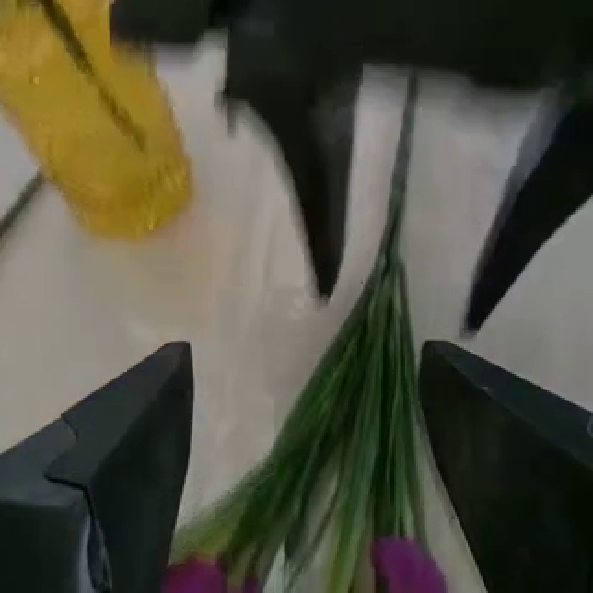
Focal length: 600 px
Prompt: How far must the arm move sideways so the gripper is aligned with the yellow vase at pixel [74, 89]? (in cm) Roughly is fine. Answer in JSON. Count right as positive.
Response: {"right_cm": -7}

Prompt: Robot, how far forward along the gripper's pointing direction is the yellow vase at pixel [74, 89] from your fingertips? (in cm) Roughly is fine. Answer in JSON.
Response: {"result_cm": 12}

Prompt: In the end effector frame, what up/down move lines me up with the yellow vase at pixel [74, 89]? (in cm) Roughly is fine. Answer in JSON. Count down as positive.
Response: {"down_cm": -4}

